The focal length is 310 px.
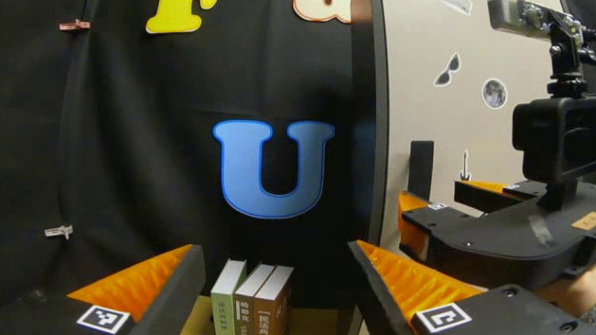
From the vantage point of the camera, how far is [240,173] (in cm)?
80.5

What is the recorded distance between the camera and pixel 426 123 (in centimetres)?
37.4

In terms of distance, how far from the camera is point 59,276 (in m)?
0.627

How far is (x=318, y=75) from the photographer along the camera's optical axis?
79.7cm

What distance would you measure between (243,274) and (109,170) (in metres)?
0.500

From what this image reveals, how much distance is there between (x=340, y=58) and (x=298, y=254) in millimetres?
646

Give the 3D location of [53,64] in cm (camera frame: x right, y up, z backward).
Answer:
(-67.2, 28.0, -58.6)

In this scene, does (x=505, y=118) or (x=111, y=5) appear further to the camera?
(x=111, y=5)

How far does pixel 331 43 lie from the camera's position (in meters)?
0.790

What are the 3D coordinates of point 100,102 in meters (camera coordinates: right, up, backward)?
(-0.558, 0.183, -0.710)

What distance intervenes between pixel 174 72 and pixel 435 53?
0.673 metres

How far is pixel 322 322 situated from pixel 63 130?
3.133 feet

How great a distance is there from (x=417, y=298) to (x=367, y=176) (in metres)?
0.355

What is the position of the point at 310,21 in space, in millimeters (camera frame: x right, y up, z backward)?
(43, 474, -777)

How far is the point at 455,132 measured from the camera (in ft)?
1.215

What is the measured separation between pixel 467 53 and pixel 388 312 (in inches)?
15.84

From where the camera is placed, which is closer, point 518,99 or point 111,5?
point 518,99

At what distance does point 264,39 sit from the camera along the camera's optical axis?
30.31 inches

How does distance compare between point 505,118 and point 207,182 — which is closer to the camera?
point 505,118

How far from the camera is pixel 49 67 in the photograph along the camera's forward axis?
22.63 inches

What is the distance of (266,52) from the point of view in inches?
30.50
